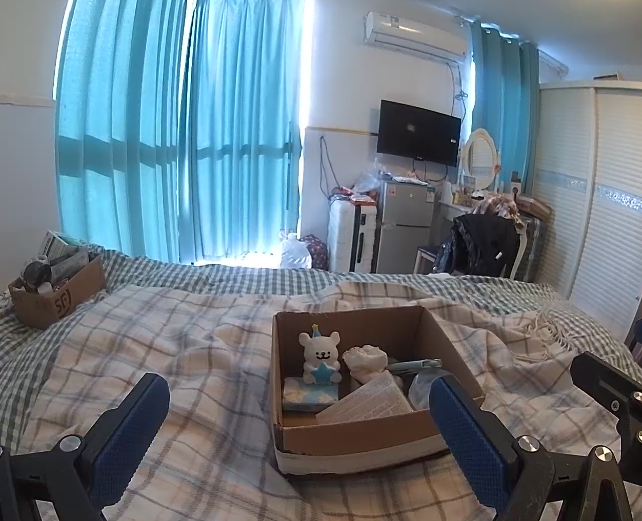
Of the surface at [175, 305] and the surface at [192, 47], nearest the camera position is the surface at [175, 305].
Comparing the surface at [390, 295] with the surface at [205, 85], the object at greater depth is the surface at [205, 85].
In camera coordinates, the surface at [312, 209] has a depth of 2.48 meters.
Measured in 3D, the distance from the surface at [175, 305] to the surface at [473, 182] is 2.54 meters.
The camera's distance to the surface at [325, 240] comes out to 2.51 meters.
